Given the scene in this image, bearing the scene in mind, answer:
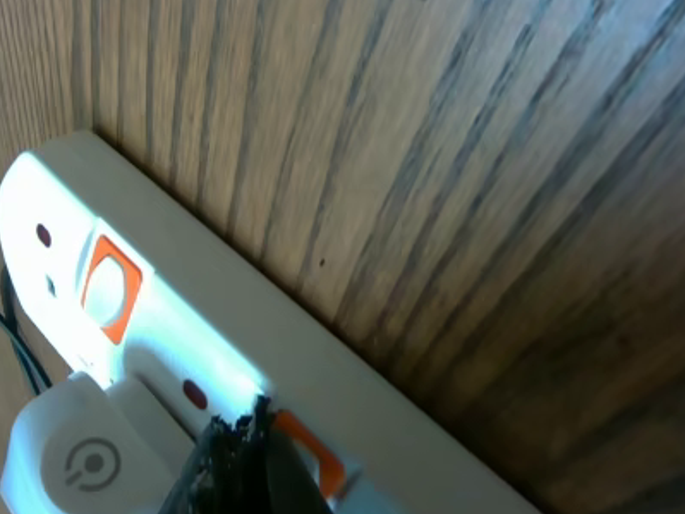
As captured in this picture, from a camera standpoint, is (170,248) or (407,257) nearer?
(407,257)

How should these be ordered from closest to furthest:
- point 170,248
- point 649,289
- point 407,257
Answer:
point 649,289, point 407,257, point 170,248

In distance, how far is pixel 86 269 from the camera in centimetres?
11.8

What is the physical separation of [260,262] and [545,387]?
2.26 inches

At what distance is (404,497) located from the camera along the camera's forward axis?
90mm

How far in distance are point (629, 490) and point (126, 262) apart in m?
0.094

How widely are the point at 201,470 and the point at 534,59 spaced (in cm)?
6.5

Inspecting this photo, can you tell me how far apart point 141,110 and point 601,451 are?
0.346 ft

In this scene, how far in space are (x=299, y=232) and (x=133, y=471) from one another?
52 millimetres

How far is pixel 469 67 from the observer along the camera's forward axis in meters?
0.070

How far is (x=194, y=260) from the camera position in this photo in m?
0.112

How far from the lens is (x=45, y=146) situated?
124 mm

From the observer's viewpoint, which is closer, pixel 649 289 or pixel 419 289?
pixel 649 289

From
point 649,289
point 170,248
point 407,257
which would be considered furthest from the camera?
point 170,248

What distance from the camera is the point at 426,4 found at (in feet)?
0.229

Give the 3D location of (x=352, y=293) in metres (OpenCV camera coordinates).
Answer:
(0.001, 0.006, 0.102)

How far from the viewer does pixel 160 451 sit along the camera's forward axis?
3.98 inches

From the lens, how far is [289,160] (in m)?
0.097

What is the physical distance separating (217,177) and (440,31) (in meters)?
0.057

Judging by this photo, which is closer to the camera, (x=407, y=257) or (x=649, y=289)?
(x=649, y=289)

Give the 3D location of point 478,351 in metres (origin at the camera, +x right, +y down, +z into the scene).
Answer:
(0.020, 0.015, 0.090)

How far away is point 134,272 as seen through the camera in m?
0.110

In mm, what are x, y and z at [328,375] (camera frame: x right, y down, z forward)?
(-3, 21, 102)
